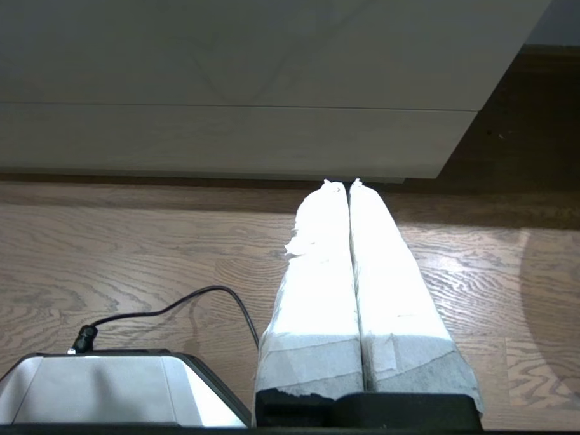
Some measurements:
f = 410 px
how far apart pixel x=505, y=303 and pixel x=84, y=377
Report lengths in millimetres. Just the number. Answer: 742
Can you tell how much farther the camera is from pixel x=456, y=307 than from pixel x=28, y=406, in millimetres? Just the number. Answer: 205
What's the range from the camera to pixel x=239, y=100, in millimetres? Just the number. Answer: 580
I need to know which is nearer the camera, pixel x=505, y=303 or pixel x=110, y=394. Answer: pixel x=110, y=394
How far is pixel x=252, y=330 from where the picture was taken, in millimetres? Just the number. Answer: 816
How far does pixel x=28, y=406 sit from pixel x=110, y=394, in millimetres? Just the number. Answer: 118
How far back from the lens is pixel x=84, y=377, in millimetres? Just the number. Answer: 586
